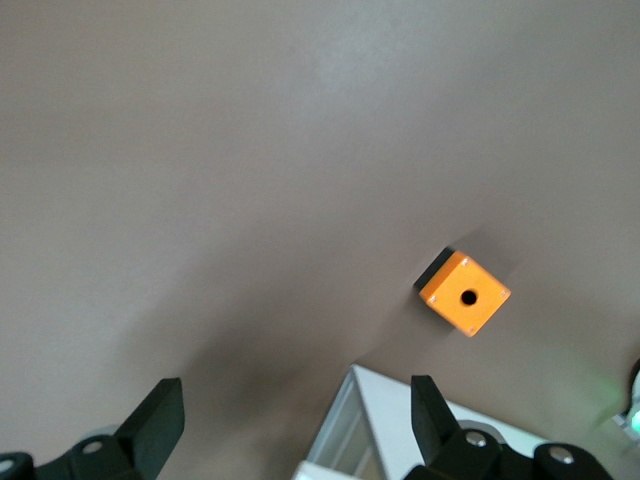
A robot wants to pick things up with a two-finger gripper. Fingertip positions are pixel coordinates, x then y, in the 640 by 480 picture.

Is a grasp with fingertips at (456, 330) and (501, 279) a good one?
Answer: Yes

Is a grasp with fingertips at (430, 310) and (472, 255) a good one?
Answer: Yes

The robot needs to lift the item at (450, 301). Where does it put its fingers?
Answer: [[434, 314], [488, 268]]

